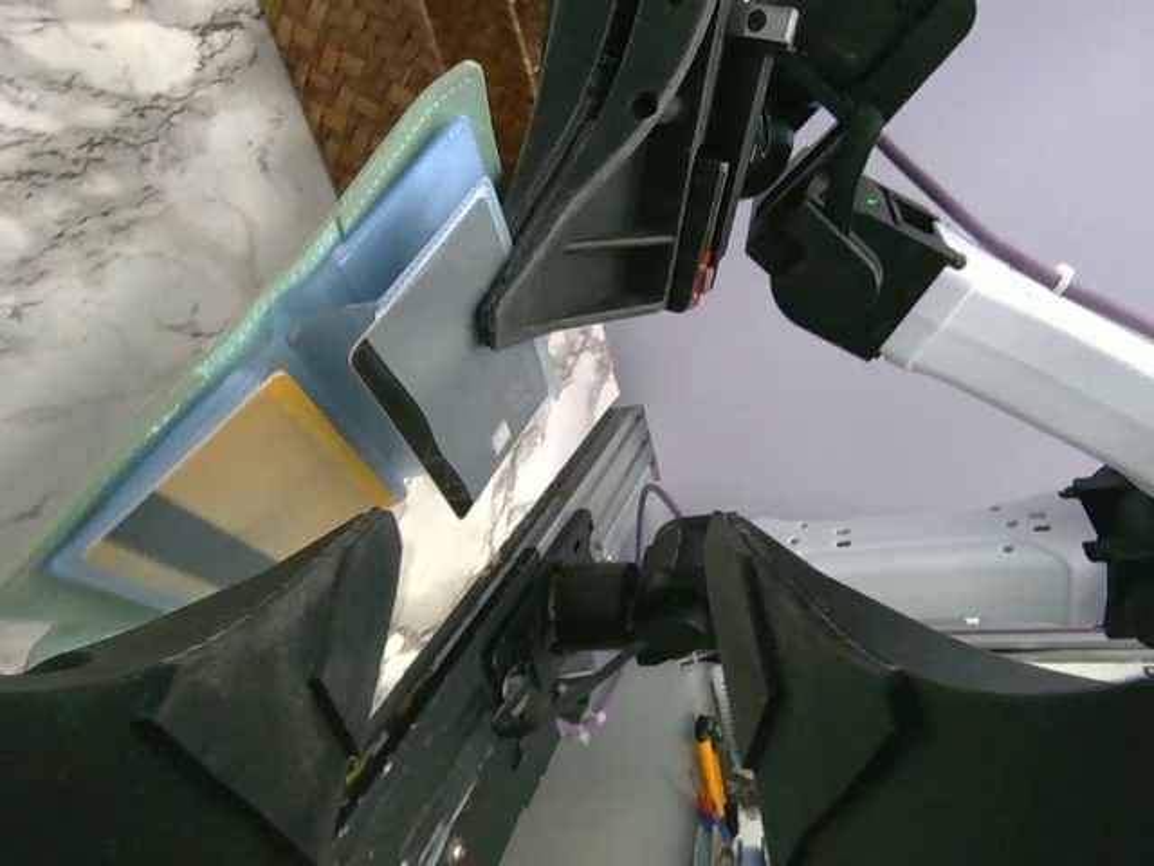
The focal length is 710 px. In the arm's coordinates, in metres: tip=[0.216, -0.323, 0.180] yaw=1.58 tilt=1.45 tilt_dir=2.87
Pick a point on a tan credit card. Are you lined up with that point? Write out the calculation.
Tan credit card: pixel (274, 479)
Spot straight below the gripper: (46, 588)
Error right in the picture ~ -0.015 m (measured in the arm's xy plane; from this camera angle, the point appears right of the landing spot)
Error up in the picture ~ 0.016 m
Picture right, in the arm's axes = (cos(yaw), sin(yaw)) = (cos(1.58), sin(1.58)) = (-0.009, 1.000)
Picture up, in the arm's axes = (-sin(yaw), cos(yaw)) = (-1.000, -0.009)
Move = error right * picture right + error up * picture up = -0.015 * (-0.009, 1.000) + 0.016 * (-1.000, -0.009) = (-0.016, -0.015) m
Target = tip + move = (0.216, -0.323) + (-0.016, -0.015) = (0.200, -0.338) m
Length of the move = sqrt((-0.016)**2 + (-0.015)**2) = 0.022 m
Lined up (within 0.02 m)? 0.022 >= 0.02, so no
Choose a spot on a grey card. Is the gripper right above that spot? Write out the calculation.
Grey card: pixel (458, 397)
Spot straight below the gripper: (46, 588)
Error right in the picture ~ 0.014 m
Error up in the picture ~ 0.044 m
Picture right, in the arm's axes = (cos(yaw), sin(yaw)) = (cos(1.58), sin(1.58)) = (-0.009, 1.000)
Picture up, in the arm's axes = (-sin(yaw), cos(yaw)) = (-1.000, -0.009)
Move = error right * picture right + error up * picture up = 0.014 * (-0.009, 1.000) + 0.044 * (-1.000, -0.009) = (-0.044, 0.014) m
Target = tip + move = (0.216, -0.323) + (-0.044, 0.014) = (0.172, -0.309) m
Length of the move = sqrt((-0.044)**2 + 0.014**2) = 0.046 m
Lined up (within 0.02 m)? 0.046 >= 0.02, so no
